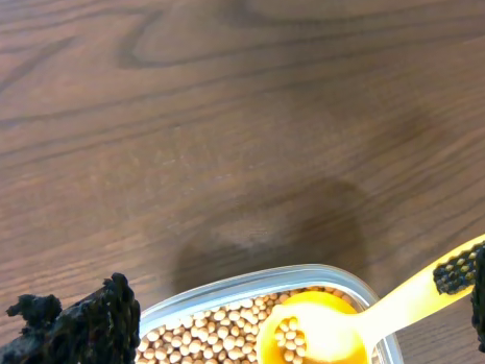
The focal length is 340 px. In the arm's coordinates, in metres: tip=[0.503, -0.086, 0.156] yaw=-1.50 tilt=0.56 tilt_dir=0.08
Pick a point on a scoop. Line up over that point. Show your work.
Scoop: at (321, 337)
Where the gripper would land: (294, 264)
Offset right in the picture ~ 0.015 m
Offset up in the picture ~ -0.038 m
Picture right, in the arm's axes = (cos(yaw), sin(yaw)) = (cos(-1.50), sin(-1.50)) = (0.071, -0.997)
Picture up, in the arm's axes = (-sin(yaw), cos(yaw)) = (0.997, 0.071)
Move = offset right * picture right + offset up * picture up = 0.015 * (0.071, -0.997) + (-0.038) * (0.997, 0.071) = (-0.037, -0.018) m
Goal = tip + move = (0.503, -0.086) + (-0.037, -0.018) = (0.466, -0.104) m
Length of the move = sqrt((-0.037)**2 + (-0.018)**2) = 0.041 m
Already lined up (within 0.02 m)? 0.041 >= 0.02, so no
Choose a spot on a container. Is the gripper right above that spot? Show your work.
Container: at (223, 283)
Where the gripper would land: (294, 264)
Offset right in the picture ~ -0.040 m
Offset up in the picture ~ -0.010 m
Picture right, in the arm's axes = (cos(yaw), sin(yaw)) = (cos(-1.50), sin(-1.50)) = (0.071, -0.997)
Picture up, in the arm's axes = (-sin(yaw), cos(yaw)) = (0.997, 0.071)
Move = offset right * picture right + offset up * picture up = -0.040 * (0.071, -0.997) + (-0.010) * (0.997, 0.071) = (-0.013, 0.039) m
Goal = tip + move = (0.503, -0.086) + (-0.013, 0.039) = (0.490, -0.047) m
Length of the move = sqrt((-0.013)**2 + 0.039**2) = 0.041 m
Lined up (within 0.02 m)? 0.041 >= 0.02, so no
